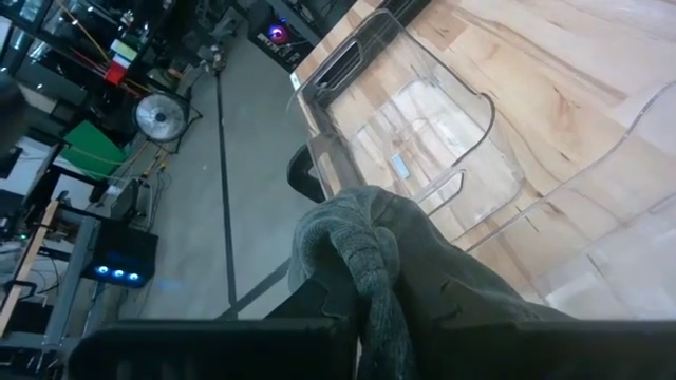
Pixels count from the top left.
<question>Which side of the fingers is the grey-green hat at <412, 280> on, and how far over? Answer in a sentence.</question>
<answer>With respect to the gripper tips, the lateral displacement of the grey-green hat at <412, 280> is 0.6 cm to the right.</answer>
